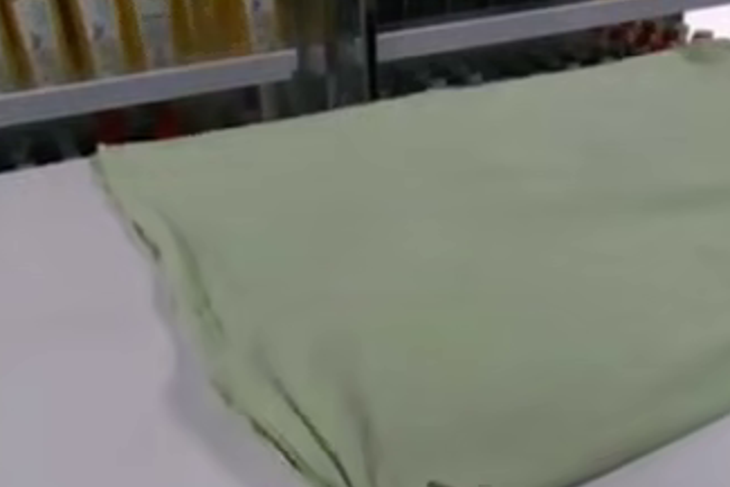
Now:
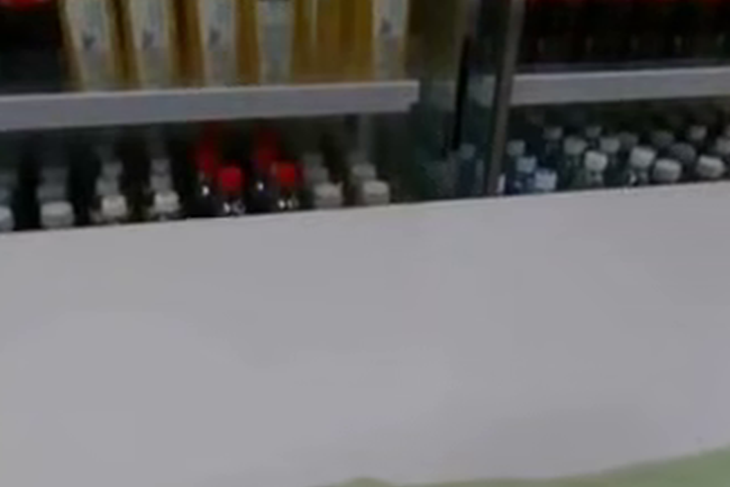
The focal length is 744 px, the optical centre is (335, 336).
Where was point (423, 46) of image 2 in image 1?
[295, 16]
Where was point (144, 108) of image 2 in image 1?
[46, 105]
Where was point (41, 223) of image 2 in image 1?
out of view
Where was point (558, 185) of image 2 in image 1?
hidden
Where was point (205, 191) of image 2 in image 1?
hidden
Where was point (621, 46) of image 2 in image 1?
out of view
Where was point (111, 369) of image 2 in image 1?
out of view
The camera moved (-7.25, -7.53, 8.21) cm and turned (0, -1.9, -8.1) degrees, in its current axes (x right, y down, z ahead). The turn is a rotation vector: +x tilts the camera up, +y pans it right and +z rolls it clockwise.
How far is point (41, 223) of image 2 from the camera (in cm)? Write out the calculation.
Match in image 1: out of view, so can't triangulate
Depth by eye ≈ 95.3 cm
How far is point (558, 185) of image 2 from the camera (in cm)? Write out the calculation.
Match in image 1: hidden, so can't triangulate
Depth by eye ≈ 115.5 cm
